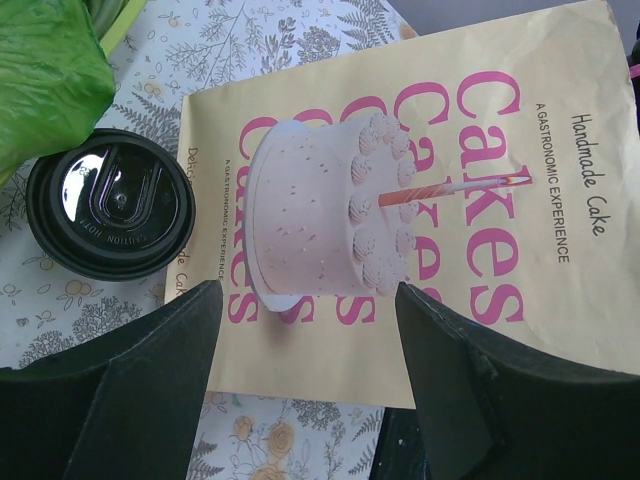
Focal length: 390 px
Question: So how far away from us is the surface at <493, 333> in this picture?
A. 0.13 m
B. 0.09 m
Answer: B

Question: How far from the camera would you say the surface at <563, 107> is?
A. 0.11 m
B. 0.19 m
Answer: B

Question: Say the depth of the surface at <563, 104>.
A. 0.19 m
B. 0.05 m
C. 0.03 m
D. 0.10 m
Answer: A

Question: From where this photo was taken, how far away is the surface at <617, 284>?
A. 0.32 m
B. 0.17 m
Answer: B

